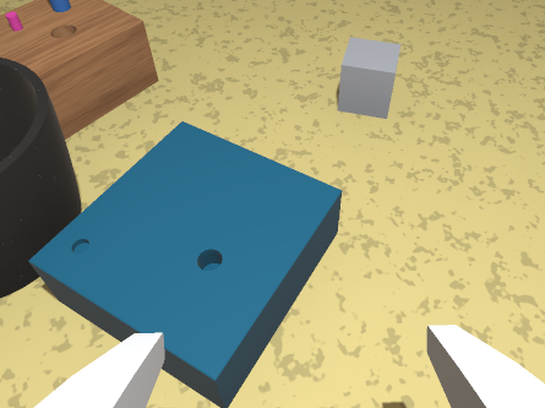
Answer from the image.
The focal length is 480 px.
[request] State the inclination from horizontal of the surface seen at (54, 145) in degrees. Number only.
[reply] 86
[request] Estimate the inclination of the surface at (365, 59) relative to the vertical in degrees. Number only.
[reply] 90
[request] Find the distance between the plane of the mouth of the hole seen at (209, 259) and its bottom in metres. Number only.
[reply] 0.012
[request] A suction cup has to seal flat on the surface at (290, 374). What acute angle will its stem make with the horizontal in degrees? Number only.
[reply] 90
